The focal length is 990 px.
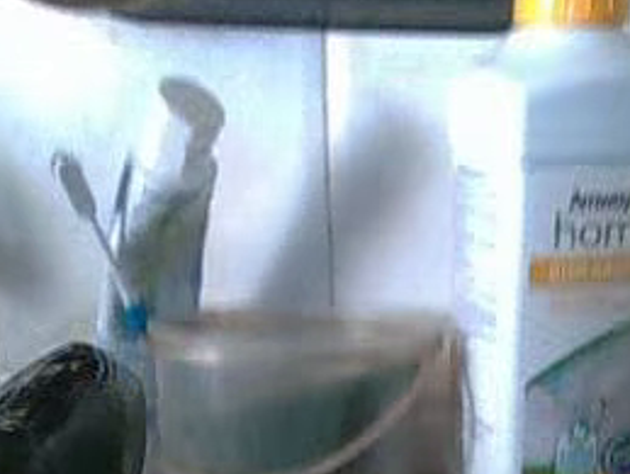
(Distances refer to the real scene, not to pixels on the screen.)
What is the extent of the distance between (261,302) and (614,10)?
21.4 cm

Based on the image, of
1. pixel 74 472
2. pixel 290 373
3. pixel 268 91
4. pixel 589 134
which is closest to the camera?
pixel 74 472

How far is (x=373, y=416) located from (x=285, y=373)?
36 millimetres

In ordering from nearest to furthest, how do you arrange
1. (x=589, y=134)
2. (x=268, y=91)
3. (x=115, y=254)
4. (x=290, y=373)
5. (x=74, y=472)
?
(x=74, y=472) < (x=589, y=134) < (x=290, y=373) < (x=115, y=254) < (x=268, y=91)

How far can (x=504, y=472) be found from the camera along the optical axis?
338mm

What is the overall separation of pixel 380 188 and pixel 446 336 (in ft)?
0.30

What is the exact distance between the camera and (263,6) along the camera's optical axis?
42.1cm

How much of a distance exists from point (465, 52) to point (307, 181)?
9.0 cm

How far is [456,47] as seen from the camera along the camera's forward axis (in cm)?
41.9

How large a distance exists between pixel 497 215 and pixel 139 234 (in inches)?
5.71

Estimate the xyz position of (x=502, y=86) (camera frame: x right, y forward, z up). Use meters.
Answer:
(0.062, 0.326, 0.049)

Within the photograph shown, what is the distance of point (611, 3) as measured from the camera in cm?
32.8

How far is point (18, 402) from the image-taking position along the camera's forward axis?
82 millimetres

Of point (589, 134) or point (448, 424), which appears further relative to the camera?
point (448, 424)

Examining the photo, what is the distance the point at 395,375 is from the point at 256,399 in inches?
2.00

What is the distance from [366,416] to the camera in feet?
1.15

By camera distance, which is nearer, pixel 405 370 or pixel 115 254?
pixel 405 370

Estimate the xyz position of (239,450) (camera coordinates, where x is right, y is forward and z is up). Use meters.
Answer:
(-0.027, 0.351, -0.077)

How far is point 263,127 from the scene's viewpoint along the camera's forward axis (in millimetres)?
453

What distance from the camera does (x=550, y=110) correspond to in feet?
1.02

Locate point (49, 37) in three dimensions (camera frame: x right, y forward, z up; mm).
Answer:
(-122, 480, 91)

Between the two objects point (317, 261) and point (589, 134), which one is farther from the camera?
point (317, 261)

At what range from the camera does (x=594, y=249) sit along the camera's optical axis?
321 millimetres
